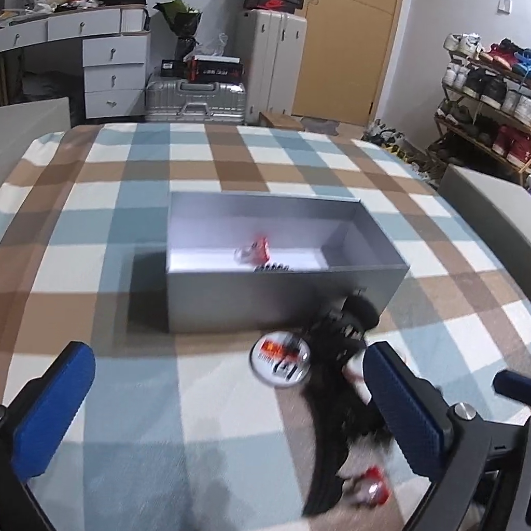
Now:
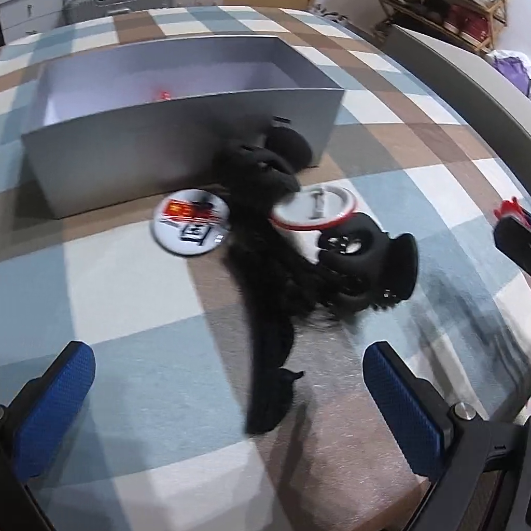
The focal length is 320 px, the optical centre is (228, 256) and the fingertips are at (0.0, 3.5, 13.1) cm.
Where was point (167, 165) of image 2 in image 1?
[267, 312]
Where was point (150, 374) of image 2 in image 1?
[238, 468]
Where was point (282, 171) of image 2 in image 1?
[357, 333]
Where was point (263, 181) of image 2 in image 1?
[344, 343]
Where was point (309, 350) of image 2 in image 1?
[355, 463]
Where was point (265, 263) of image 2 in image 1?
[333, 399]
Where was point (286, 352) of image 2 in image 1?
[341, 463]
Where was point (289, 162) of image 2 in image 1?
[360, 322]
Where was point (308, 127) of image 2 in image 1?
[378, 294]
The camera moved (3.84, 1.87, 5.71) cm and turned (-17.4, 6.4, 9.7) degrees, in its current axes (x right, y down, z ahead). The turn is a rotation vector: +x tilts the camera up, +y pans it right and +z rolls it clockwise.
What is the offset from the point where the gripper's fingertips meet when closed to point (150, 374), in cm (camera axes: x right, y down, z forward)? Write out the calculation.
Same point in image 1: (238, 468)
Lens distortion: too large to triangulate
Estimated depth: about 13.2 cm
Right of the camera: about -3.5 cm
Down from the camera: about 5.2 cm
Offset = (right, down, depth) - fingertips = (-3.5, 5.2, 13.2) - (0.0, 3.5, 13.1) = (-3.5, 1.7, 0.1) cm
Would the fingertips close on that exact spot? maybe
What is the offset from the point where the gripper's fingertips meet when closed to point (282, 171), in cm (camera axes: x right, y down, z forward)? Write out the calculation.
Same point in image 1: (357, 333)
Lens distortion: too large to triangulate
Estimated depth: about 15.2 cm
Right of the camera: about 2.6 cm
Down from the camera: about -4.2 cm
Offset = (right, down, depth) - fingertips = (2.6, -4.2, 15.2) - (0.0, 3.5, 13.1) = (2.6, -7.7, 2.1) cm
Would the fingertips close on that exact spot? no
